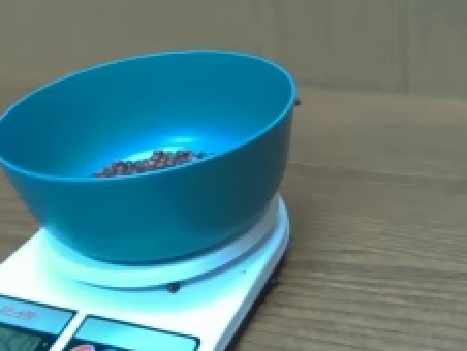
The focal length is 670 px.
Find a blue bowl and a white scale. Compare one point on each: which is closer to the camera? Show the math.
Blue bowl: at (199, 100), depth ≈ 44.9 cm
White scale: at (75, 349), depth ≈ 33.4 cm
Depths: 33.4 < 44.9
Answer: white scale
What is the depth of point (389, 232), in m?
0.43
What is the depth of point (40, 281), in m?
0.38
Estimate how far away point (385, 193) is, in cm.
47.3
